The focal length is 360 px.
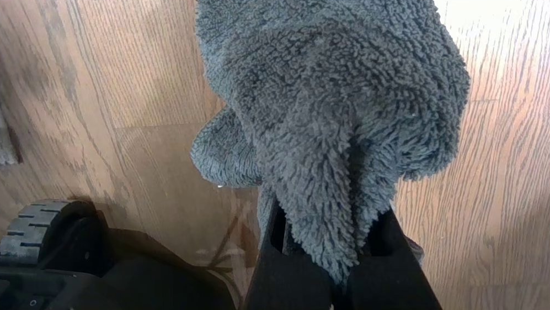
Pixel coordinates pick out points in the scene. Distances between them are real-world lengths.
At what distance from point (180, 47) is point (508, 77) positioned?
1.384 ft

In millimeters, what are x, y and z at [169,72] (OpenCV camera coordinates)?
(-132, -103, 457)

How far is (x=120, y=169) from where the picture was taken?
1.699ft

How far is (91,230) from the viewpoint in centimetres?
52.1

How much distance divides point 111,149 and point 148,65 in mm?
134

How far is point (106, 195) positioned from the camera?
0.537 metres

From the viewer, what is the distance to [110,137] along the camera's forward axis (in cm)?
50.0

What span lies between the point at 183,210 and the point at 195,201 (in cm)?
2.5

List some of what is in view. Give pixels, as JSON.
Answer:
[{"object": "cloth", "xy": [326, 83]}]

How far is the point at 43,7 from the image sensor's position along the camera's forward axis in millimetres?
438

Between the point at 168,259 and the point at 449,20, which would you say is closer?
the point at 449,20

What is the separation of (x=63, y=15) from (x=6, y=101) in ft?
0.491

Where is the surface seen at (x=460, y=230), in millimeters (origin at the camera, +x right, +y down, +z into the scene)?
(292, 118, 543)

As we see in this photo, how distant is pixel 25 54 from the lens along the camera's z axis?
464 millimetres

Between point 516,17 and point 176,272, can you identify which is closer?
point 516,17

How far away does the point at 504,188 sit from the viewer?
20.17 inches

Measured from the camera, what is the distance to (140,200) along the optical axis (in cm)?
53.5
